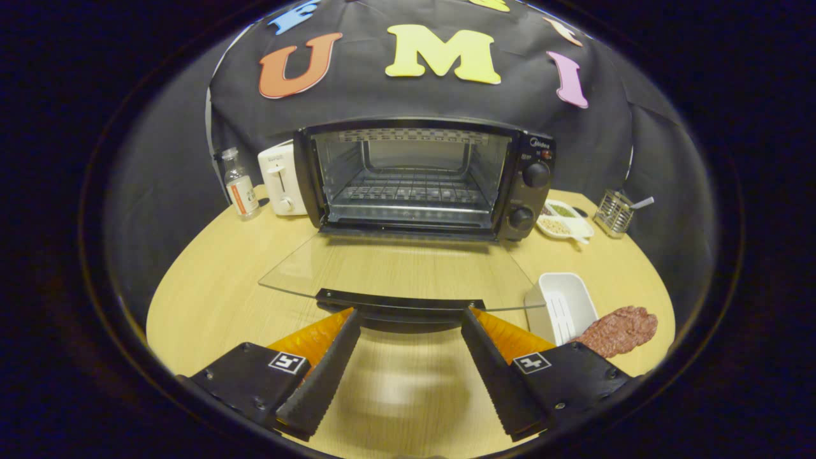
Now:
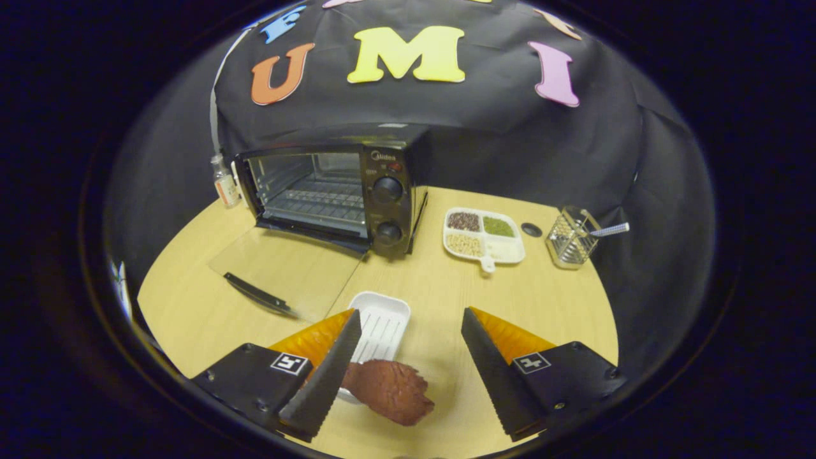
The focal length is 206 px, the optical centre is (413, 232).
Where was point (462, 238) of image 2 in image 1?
[547, 221]
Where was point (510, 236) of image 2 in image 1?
[574, 217]
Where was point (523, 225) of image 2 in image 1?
[574, 209]
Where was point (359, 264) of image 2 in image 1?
[486, 256]
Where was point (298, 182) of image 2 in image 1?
[354, 179]
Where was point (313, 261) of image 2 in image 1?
[433, 263]
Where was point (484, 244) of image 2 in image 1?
[565, 224]
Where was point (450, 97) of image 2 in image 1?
[489, 97]
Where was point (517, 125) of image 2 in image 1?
[544, 124]
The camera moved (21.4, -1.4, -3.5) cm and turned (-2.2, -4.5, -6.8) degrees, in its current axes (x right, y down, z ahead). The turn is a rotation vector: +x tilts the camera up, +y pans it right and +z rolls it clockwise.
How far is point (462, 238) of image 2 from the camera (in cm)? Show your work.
Match in image 1: (547, 221)
Lens distortion: too large to triangulate
Estimated depth ≈ 35.7 cm
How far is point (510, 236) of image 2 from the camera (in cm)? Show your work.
Match in image 1: (574, 217)
Lens distortion: too large to triangulate
Estimated depth ≈ 36.5 cm
